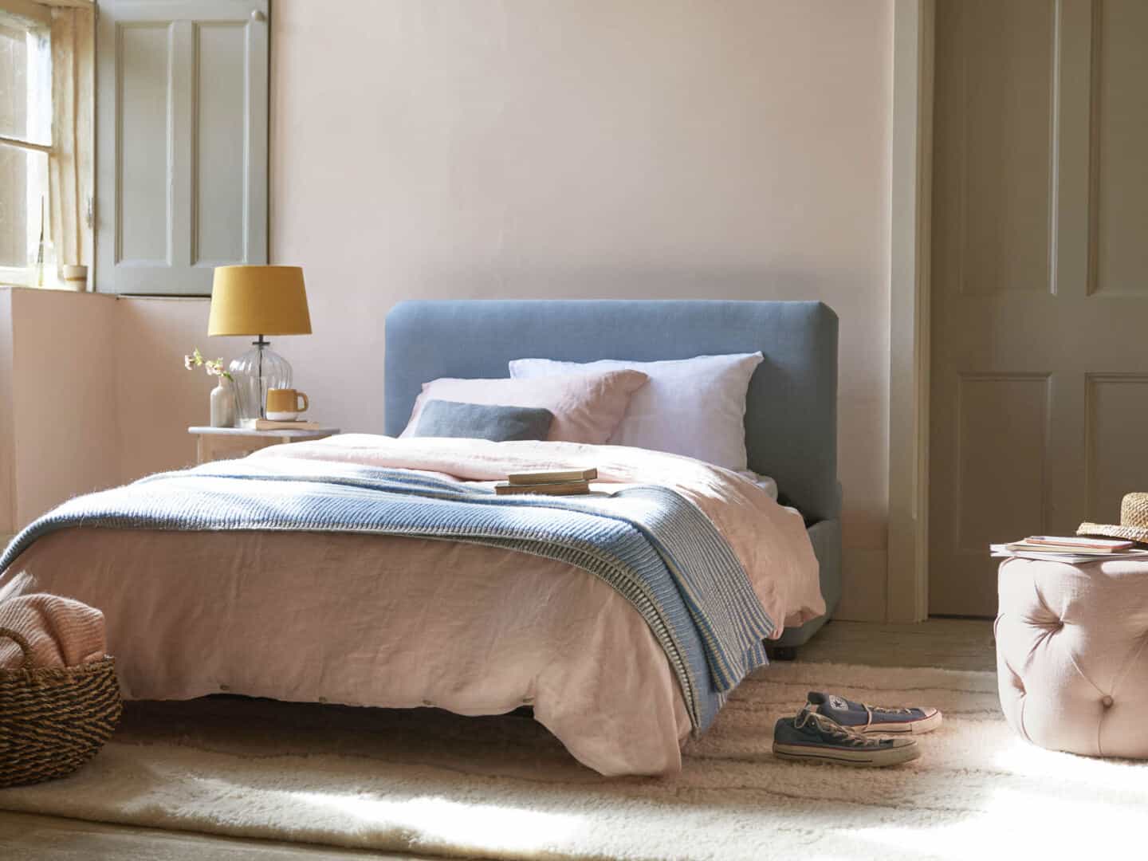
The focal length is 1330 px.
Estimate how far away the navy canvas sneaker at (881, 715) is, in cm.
292.0
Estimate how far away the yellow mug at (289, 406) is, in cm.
483.6
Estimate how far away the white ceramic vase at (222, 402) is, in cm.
490.2
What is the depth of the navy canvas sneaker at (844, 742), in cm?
278.1
